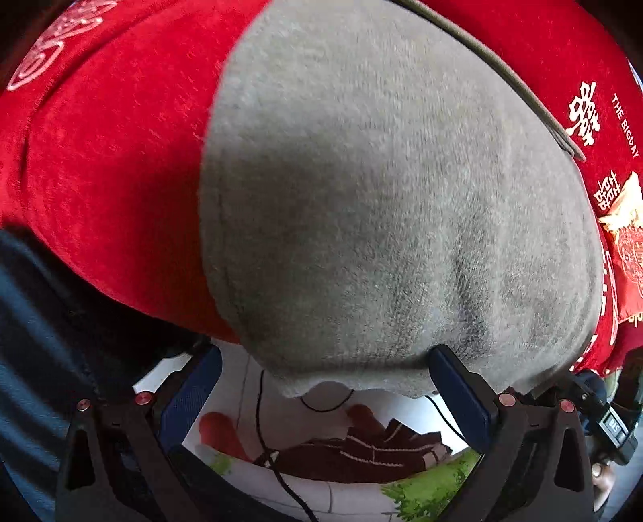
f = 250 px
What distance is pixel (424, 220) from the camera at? About 8.6 cm.
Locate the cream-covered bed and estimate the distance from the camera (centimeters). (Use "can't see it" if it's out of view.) can't see it
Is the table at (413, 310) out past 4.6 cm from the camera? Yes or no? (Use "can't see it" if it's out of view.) can't see it
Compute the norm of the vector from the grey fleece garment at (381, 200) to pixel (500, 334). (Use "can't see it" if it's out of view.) They're about 9.4 cm apart.
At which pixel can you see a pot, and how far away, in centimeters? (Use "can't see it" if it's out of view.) can't see it
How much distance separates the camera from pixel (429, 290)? Maybe 9.4 cm.
